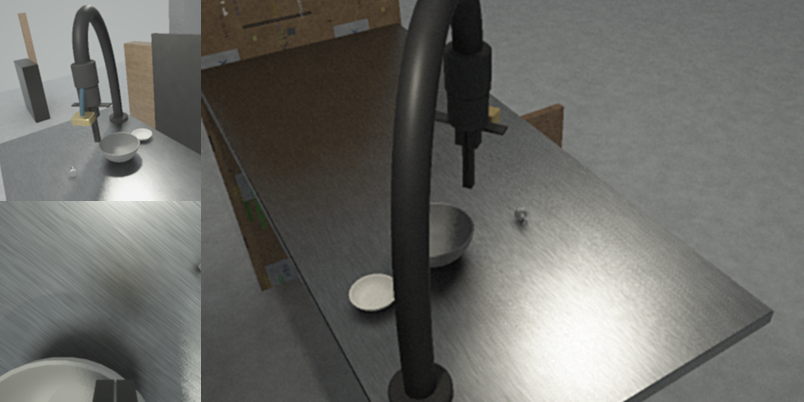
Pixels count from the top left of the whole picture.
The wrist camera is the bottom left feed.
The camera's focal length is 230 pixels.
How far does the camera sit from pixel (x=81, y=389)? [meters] Around 0.209 m
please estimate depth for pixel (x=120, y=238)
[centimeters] Around 19.2 cm
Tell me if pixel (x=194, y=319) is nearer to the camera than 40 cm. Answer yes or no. Yes
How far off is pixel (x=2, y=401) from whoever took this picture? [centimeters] Around 19.0 cm
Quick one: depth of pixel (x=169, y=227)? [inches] Around 7.4 in
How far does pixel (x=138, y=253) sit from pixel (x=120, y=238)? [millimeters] Around 20 mm
